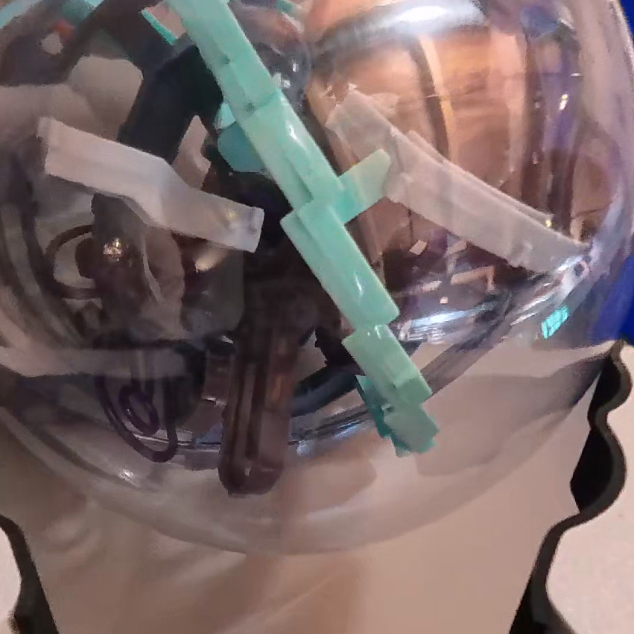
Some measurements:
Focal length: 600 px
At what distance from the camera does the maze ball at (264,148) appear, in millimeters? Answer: The depth is 84 mm.
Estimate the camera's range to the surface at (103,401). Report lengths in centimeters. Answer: I'd say 10.1 cm.
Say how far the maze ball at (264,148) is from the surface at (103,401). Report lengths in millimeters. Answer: Roughly 51 mm.
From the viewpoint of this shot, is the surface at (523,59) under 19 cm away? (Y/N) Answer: Y.
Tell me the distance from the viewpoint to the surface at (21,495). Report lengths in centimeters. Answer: It's about 16.9 cm away.
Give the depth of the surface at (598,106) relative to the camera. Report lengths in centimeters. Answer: 10.4 cm or so.
